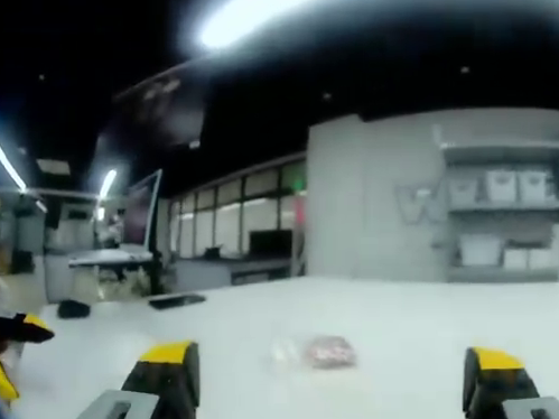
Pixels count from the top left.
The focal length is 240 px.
Guess how far the surface at (319, 179) is from the lens.
Options: 517 cm | 314 cm | 191 cm | 852 cm
314 cm
Checking: how far is the surface at (384, 221) from my camera right now?
Options: 264 cm | 157 cm
264 cm
Measure how far the surface at (283, 176) and the surface at (319, 179) are from each other.
Options: 119 cm | 182 cm | 78 cm | 279 cm
119 cm
I need to know which of the surface at (184, 72) and the surface at (277, 269) is farther from the camera.
Options: the surface at (277, 269) | the surface at (184, 72)
the surface at (277, 269)
Quick one: depth of the surface at (281, 249)?
Options: 179 cm | 97 cm | 331 cm | 613 cm
331 cm
Is the surface at (516, 175) or is the surface at (283, 176) the farther one from the camera?
Options: the surface at (516, 175) | the surface at (283, 176)
the surface at (283, 176)
